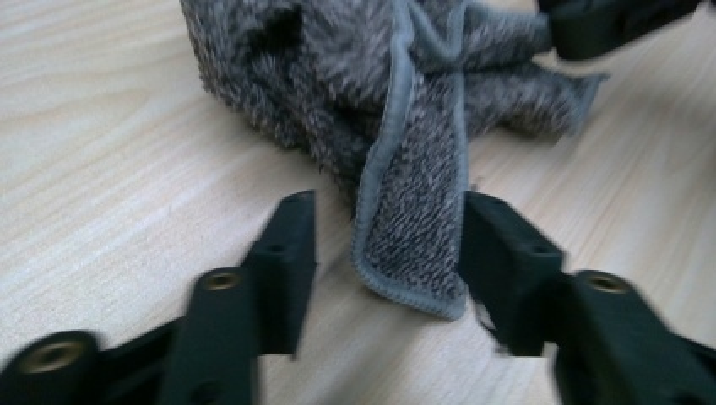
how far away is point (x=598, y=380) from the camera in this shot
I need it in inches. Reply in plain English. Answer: From the lens, point (x=598, y=380) is about 2 inches away.
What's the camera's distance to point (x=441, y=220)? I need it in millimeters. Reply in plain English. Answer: The camera sees point (x=441, y=220) at a depth of 123 millimeters.
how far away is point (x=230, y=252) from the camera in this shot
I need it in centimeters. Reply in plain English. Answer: In this image, the depth of point (x=230, y=252) is roughly 12 centimeters.
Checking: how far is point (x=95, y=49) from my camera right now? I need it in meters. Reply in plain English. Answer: Point (x=95, y=49) has a depth from the camera of 0.15 meters.
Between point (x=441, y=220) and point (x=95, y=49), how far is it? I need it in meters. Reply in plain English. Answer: distance from point (x=95, y=49) to point (x=441, y=220) is roughly 0.15 meters
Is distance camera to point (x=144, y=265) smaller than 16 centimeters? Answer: Yes
